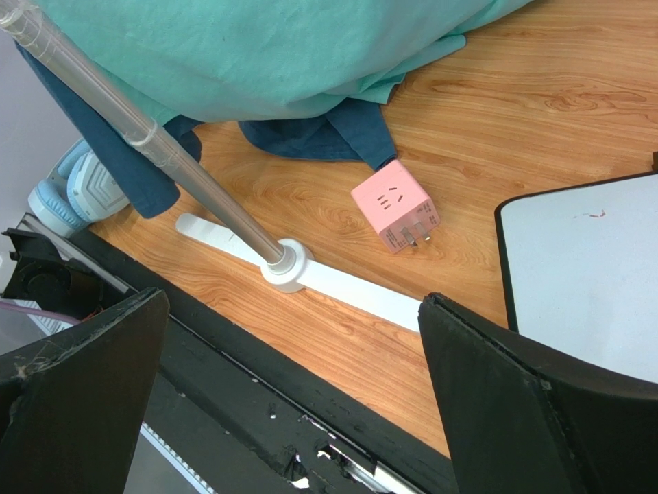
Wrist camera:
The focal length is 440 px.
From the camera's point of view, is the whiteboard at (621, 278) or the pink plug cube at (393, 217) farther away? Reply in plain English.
The more distant is the pink plug cube.
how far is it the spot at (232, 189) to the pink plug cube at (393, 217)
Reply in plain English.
10.6 inches or so.
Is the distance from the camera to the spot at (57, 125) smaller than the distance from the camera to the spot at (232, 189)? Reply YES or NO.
NO
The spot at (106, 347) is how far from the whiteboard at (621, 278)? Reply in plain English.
Close to 12.1 inches.
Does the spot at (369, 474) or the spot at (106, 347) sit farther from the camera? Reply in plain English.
The more distant is the spot at (369, 474).
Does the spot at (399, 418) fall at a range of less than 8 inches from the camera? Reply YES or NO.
NO
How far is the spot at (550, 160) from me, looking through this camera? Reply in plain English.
Roughly 17.7 inches.
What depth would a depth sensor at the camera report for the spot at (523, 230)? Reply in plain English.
Somewhere near 14.8 inches.
